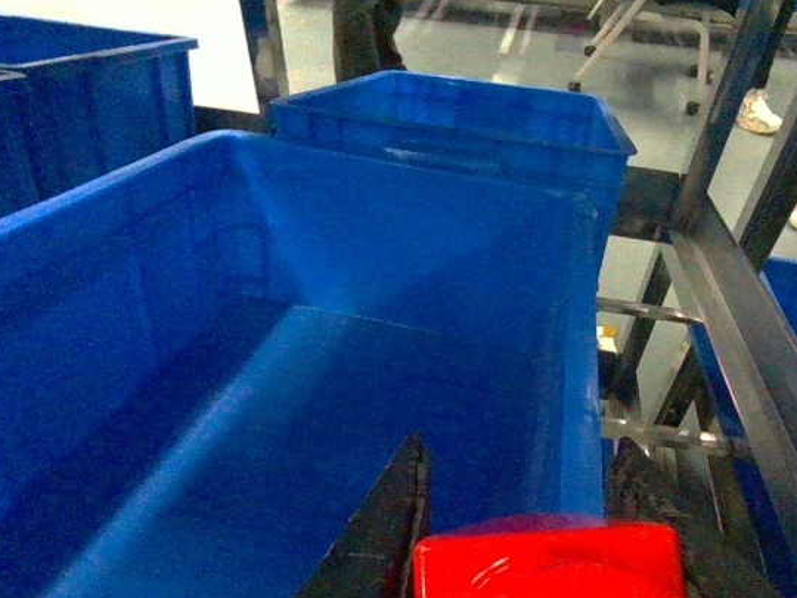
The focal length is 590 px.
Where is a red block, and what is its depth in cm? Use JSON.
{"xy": [549, 592], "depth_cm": 6.3}
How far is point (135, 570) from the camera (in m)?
0.335
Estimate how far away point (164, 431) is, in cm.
42.4
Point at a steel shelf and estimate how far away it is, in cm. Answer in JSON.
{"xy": [780, 381], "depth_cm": 53.6}
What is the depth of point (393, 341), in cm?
53.7
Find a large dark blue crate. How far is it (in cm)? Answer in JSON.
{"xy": [129, 291], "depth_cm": 41.0}
